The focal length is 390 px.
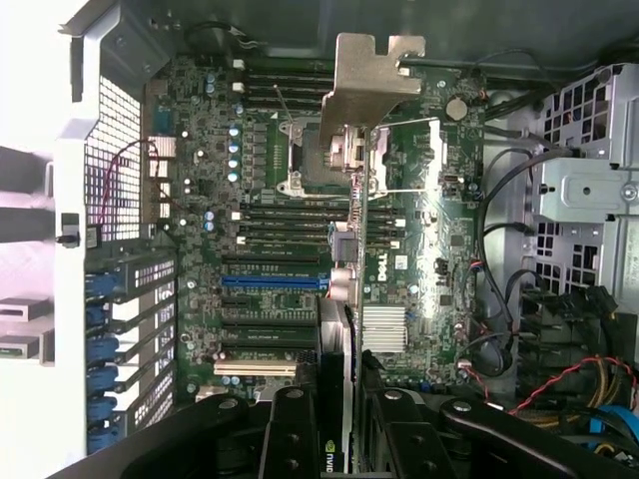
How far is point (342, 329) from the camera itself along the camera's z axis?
0.447 ft

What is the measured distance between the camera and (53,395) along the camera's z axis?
1.277ft

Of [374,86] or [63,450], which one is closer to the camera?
[374,86]

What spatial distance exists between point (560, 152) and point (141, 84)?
334mm

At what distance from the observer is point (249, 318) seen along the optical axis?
37.2 cm

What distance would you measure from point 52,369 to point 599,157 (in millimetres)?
532

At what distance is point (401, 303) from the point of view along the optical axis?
37.8 cm

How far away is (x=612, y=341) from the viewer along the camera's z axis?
30.0 cm

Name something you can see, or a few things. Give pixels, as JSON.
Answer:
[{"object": "gpu", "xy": [344, 289]}]

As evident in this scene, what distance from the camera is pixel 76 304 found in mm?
217

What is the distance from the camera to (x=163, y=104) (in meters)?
0.352

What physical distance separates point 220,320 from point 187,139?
0.564 ft

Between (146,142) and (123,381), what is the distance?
0.190m

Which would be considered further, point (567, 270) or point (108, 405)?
point (567, 270)

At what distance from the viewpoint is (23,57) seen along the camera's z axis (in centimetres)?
36.9

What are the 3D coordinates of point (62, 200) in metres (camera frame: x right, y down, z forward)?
(-0.141, -0.024, 0.214)

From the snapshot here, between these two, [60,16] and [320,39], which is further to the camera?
[320,39]

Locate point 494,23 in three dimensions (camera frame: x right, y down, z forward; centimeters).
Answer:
(12.8, -16.1, 28.4)
